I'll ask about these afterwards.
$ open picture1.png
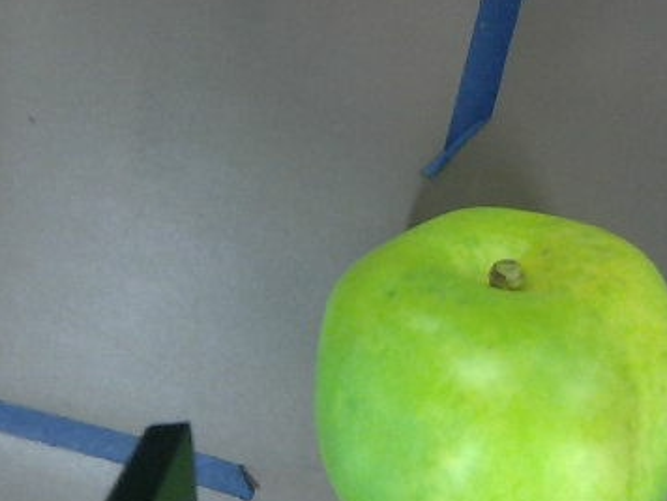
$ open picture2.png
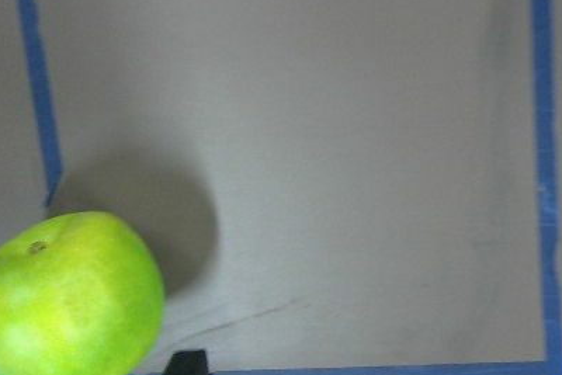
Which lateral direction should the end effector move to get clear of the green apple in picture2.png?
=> right
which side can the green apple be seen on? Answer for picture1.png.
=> right
